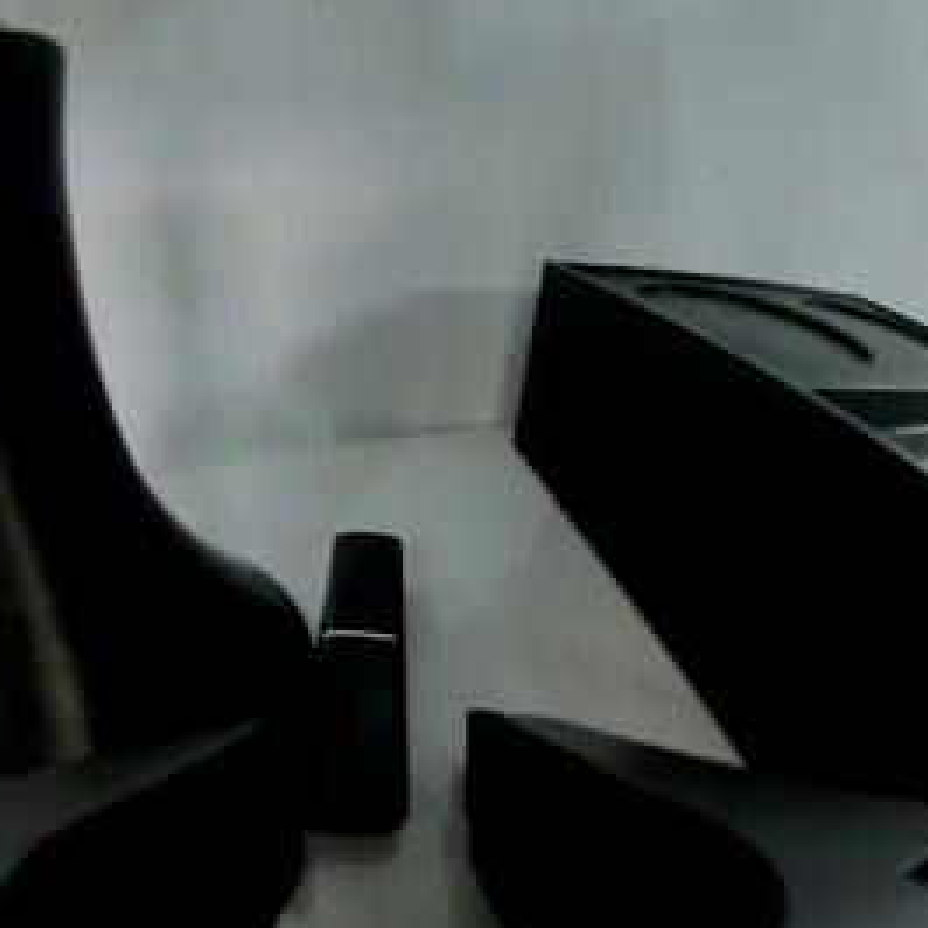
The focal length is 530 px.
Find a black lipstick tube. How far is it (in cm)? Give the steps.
Pixel: (362, 663)
Opposite edges: (316, 684), (404, 684)
Apparent span = 404 - 316 = 88 px
Actual span ≈ 1.9 cm
Distance = focal length · actual span / apparent span = 530 · 1.9 / 88 = 11.4 cm
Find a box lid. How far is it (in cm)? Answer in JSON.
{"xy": [849, 530], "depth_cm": 8.2}
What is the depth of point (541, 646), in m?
0.14
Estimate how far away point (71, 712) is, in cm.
8.4
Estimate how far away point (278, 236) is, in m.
0.18
